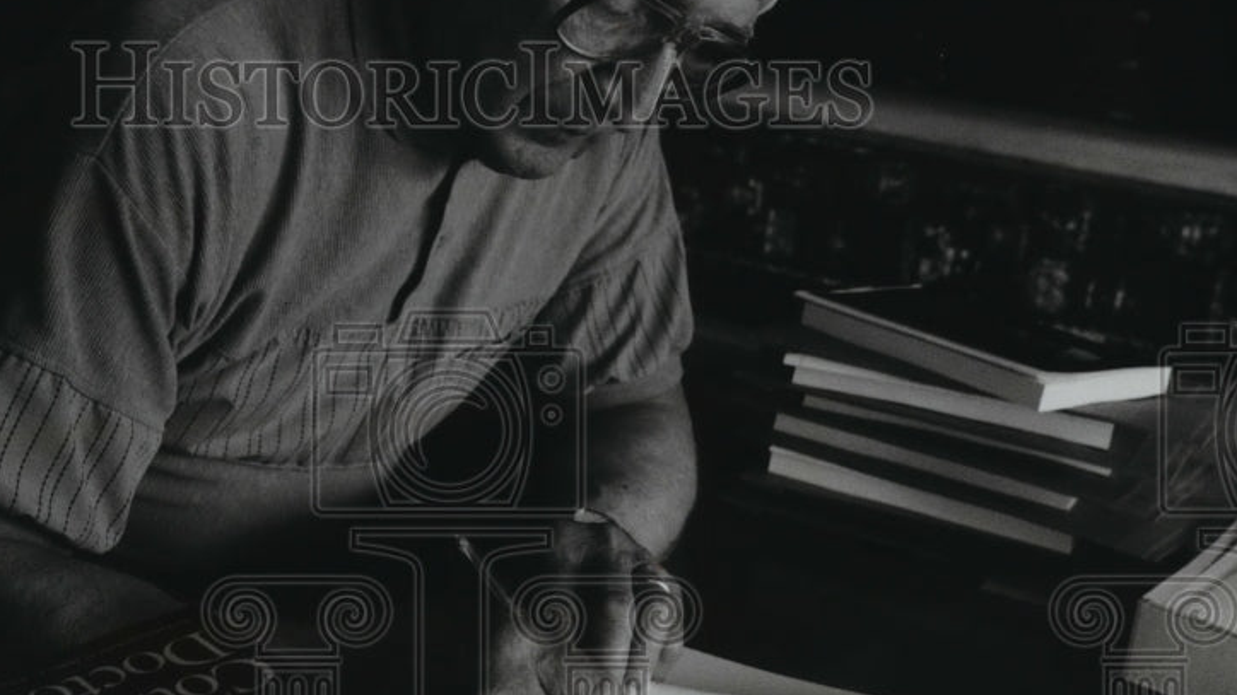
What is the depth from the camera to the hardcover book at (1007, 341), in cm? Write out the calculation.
Edge pixels: (798, 292), (1167, 387)
Real span across the view ≈ 31.5 cm
Span in the image = √((1167 − 798)² + (387 − 292)²) = 381 px
Focal length ≈ 1440 px
Distance = focal length × real span ÷ span in the image = 1440 × 31.5 ÷ 381 = 119.1 cm
